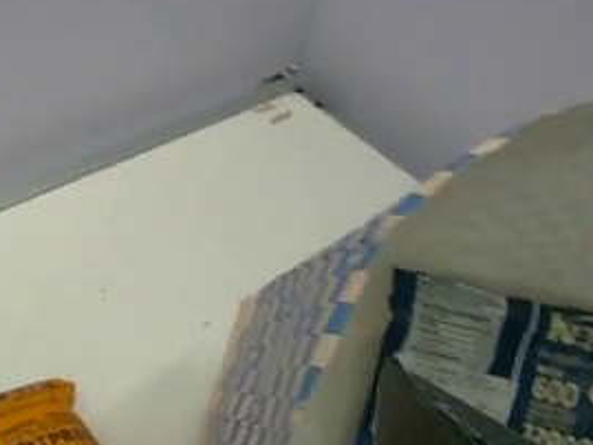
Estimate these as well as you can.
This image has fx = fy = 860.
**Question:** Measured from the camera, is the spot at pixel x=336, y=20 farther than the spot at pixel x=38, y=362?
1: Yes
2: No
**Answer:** 1

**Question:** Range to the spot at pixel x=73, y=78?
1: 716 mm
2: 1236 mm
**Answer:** 1

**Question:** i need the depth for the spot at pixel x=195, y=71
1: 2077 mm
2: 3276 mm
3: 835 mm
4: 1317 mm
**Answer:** 3

